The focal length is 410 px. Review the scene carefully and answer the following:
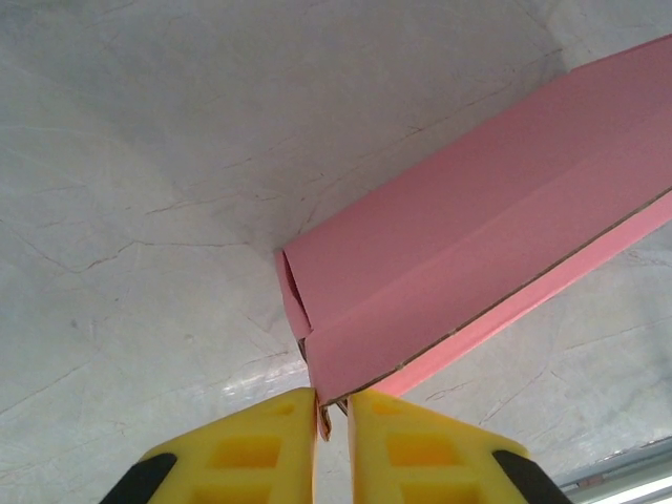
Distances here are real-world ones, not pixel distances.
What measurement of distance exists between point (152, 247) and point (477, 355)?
204 mm

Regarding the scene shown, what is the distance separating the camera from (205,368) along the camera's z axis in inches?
9.20

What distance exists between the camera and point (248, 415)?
0.076m

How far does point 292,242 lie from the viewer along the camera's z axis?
0.229 m

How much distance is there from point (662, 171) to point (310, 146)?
156 millimetres

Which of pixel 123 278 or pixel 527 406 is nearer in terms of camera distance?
pixel 123 278

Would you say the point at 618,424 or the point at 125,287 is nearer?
the point at 125,287

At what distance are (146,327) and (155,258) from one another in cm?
3.8

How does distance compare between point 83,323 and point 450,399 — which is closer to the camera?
point 83,323

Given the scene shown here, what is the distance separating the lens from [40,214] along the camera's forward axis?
0.207 metres

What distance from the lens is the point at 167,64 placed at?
0.205 meters

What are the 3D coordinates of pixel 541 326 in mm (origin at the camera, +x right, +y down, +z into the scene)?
(137, 47, 265)

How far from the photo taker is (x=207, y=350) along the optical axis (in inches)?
9.14

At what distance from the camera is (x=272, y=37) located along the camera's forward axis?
21.1cm

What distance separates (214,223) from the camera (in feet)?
0.726

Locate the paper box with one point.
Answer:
(462,252)

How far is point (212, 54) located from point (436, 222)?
0.144 metres

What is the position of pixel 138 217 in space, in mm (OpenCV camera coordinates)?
(-100, -19, 215)
